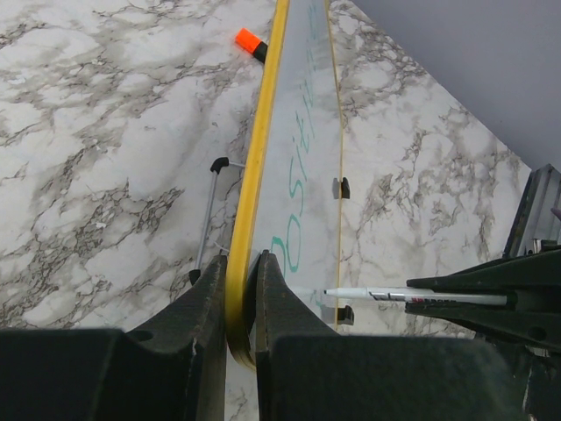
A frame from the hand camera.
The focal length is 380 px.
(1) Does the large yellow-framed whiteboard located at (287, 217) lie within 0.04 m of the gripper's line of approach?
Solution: yes
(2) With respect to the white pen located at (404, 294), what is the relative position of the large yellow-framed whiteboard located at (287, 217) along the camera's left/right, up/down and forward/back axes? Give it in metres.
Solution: left 0.088 m, up 0.055 m, back 0.077 m
